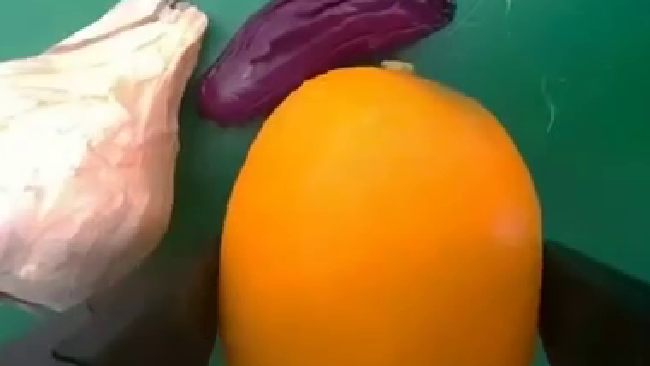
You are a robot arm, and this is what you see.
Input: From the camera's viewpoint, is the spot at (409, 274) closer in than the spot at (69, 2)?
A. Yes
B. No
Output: A
